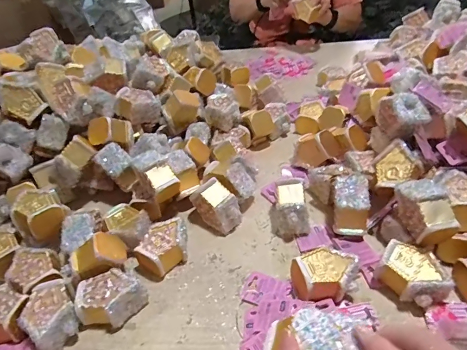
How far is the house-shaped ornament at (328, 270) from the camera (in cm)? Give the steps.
Edges: (289, 272), (358, 272)
True size ~ 9.0 cm
Size in the image = 358 - 289 = 69 px
Focal length ~ 360 px
Distance = focal length * true size / size in the image = 360 * 9.0 / 69 = 47.0 cm
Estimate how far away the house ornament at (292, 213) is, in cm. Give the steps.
Edges: (283, 179), (293, 238)
True size ~ 9.3 cm
Size in the image = sqrt((293 - 283)**2 + (238 - 179)**2) = 60 px
Distance = focal length * true size / size in the image = 360 * 9.3 / 60 = 55.8 cm
